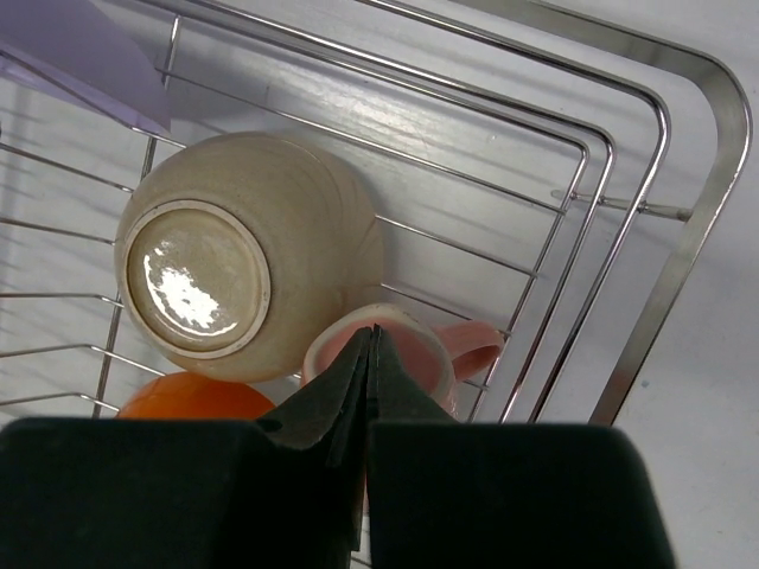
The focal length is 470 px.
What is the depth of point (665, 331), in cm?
22.8
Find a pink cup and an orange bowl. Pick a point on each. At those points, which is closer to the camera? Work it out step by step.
Pink cup: at (441, 356), depth ~ 15.5 cm
Orange bowl: at (174, 396), depth ~ 22.3 cm
Compare the depths: 15.5 < 22.3
Closer to the camera: pink cup
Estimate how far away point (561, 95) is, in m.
0.215
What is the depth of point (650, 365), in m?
0.233
